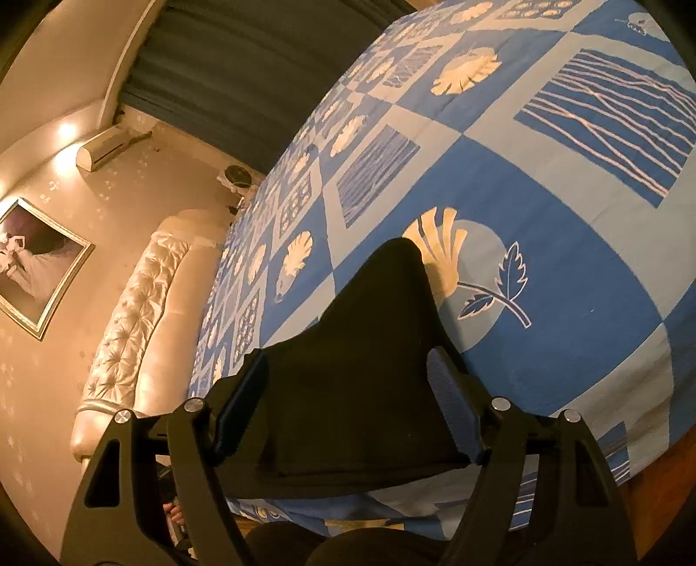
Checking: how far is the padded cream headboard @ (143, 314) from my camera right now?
45.6in.
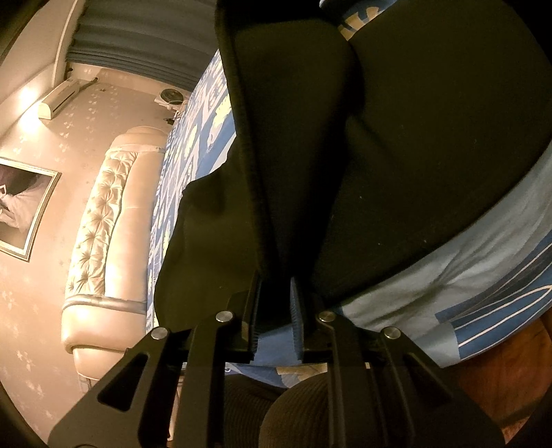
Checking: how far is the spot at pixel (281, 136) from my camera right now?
4.3in.
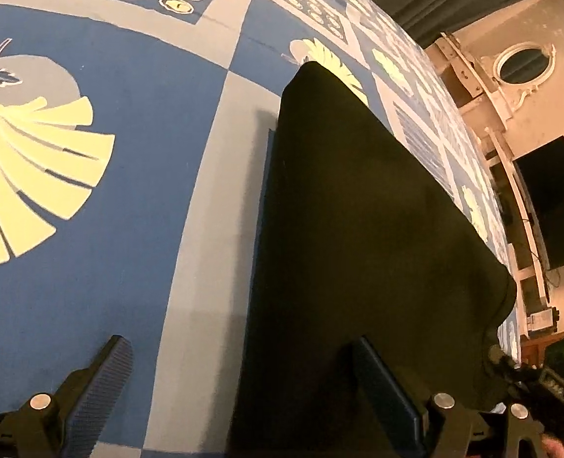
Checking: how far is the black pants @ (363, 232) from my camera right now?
5.9in.
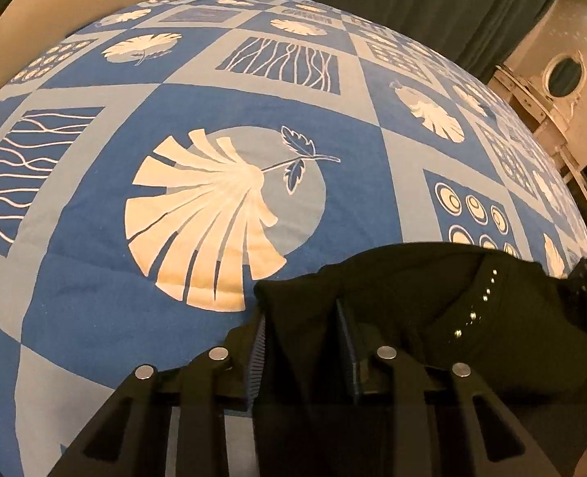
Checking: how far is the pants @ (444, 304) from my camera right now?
5.0in.
